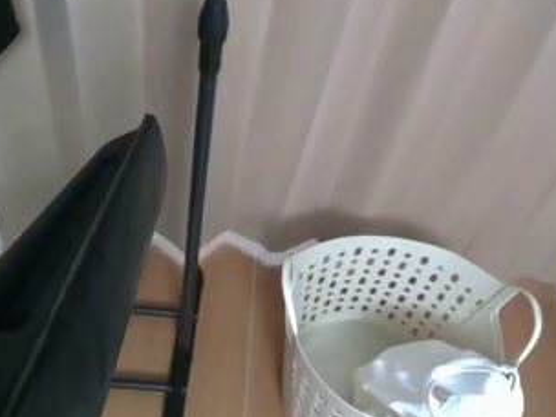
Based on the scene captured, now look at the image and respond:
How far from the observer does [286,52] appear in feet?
3.525

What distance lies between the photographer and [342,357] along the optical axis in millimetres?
1339

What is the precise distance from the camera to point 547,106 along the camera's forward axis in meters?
1.106

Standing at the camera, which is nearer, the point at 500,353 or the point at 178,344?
the point at 500,353

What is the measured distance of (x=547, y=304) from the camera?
5.180 ft

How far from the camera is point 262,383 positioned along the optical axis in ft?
4.320

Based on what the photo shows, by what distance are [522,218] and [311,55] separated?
69.5cm

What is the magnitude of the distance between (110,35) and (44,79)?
0.171 m

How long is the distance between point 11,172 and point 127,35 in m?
0.412

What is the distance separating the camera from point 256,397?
129.8 cm

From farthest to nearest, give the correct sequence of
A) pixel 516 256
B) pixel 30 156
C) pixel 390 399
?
1. pixel 516 256
2. pixel 30 156
3. pixel 390 399

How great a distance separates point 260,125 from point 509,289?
0.590 m

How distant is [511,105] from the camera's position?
1.106 metres

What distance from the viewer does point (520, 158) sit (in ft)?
3.995

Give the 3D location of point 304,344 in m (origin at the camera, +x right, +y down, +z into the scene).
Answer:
(0.064, 0.300, 1.344)

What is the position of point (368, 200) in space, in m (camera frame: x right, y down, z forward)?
(0.208, -0.020, 1.341)

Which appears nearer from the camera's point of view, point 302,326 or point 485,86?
point 485,86

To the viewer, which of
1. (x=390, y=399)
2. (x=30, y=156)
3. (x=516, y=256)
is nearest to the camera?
(x=390, y=399)

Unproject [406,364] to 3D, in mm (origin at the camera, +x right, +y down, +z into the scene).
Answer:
(243, 290, 1109)

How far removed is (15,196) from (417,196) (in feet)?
2.841

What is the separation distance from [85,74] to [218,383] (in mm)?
683

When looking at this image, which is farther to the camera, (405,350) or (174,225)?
(174,225)

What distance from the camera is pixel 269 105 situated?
1.181 m
